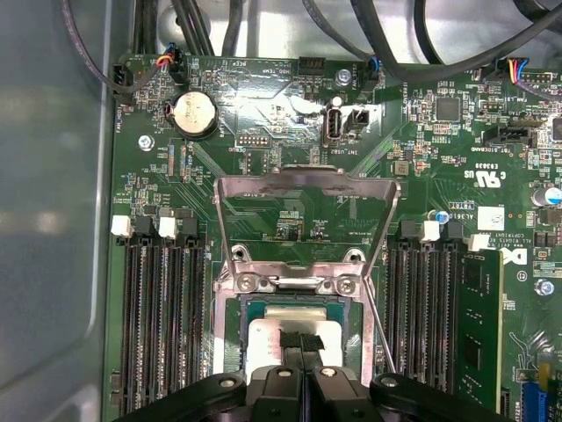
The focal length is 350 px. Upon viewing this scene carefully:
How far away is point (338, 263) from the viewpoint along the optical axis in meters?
0.165

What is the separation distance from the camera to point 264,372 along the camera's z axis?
11.2cm

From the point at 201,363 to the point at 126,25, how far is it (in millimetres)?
176

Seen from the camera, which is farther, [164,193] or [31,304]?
[164,193]

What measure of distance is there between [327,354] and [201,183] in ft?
0.327

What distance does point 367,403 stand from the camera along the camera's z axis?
89 millimetres

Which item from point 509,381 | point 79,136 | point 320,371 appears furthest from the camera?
point 509,381

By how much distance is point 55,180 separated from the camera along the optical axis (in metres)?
0.132

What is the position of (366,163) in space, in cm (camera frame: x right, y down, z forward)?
(4.3, -2.6, 17.1)

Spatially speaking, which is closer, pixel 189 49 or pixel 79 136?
pixel 79 136

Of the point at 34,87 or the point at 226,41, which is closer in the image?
the point at 34,87

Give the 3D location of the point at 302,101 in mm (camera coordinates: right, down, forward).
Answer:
(11, -56, 171)

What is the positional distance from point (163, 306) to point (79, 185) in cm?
6.6

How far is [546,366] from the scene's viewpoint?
0.158m

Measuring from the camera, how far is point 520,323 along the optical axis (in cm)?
16.9

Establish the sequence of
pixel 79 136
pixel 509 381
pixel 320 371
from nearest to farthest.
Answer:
pixel 320 371 < pixel 79 136 < pixel 509 381

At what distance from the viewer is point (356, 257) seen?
16.9 cm

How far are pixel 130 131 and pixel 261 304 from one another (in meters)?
0.105

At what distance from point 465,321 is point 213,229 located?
0.408ft

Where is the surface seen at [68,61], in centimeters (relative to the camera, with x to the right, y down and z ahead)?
(-8.4, -6.2, 13.8)

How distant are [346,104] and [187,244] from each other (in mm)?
103

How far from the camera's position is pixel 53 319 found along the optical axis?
13.3 cm

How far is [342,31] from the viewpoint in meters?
0.186
